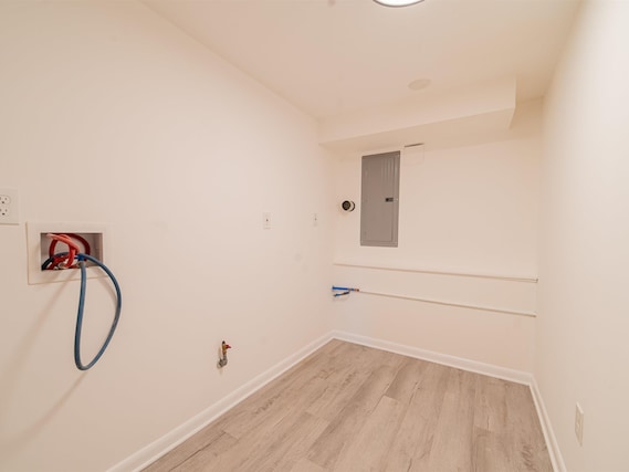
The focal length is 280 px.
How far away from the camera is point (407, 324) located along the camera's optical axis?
109 inches

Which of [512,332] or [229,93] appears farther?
[512,332]

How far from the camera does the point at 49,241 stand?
1054 mm

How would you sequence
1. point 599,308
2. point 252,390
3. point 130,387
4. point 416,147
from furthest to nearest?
point 416,147 > point 252,390 > point 130,387 > point 599,308

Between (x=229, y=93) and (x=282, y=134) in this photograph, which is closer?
(x=229, y=93)

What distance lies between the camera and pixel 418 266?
9.11 feet

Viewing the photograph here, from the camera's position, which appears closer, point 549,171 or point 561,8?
point 561,8

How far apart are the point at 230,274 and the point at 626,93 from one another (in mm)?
1932

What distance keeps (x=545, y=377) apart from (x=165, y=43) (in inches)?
117

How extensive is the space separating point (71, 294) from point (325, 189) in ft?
7.51

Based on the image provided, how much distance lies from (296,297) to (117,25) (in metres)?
2.14

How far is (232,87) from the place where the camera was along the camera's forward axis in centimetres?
183

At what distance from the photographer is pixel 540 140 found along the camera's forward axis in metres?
2.34

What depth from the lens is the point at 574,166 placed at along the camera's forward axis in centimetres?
145

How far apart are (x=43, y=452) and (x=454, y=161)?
10.6 ft

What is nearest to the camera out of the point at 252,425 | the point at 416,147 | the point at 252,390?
the point at 252,425

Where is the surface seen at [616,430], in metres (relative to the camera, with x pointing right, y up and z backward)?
(0.93, -0.60, -0.92)

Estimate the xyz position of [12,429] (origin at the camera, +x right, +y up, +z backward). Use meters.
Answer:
(-1.10, -0.70, -0.96)

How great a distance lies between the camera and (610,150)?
1.04m

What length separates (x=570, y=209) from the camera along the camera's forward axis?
1.48 meters

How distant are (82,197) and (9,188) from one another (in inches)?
8.6

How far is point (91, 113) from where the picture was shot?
115 centimetres

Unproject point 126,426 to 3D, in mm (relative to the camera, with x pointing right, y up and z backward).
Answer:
(-910, -917, -1305)
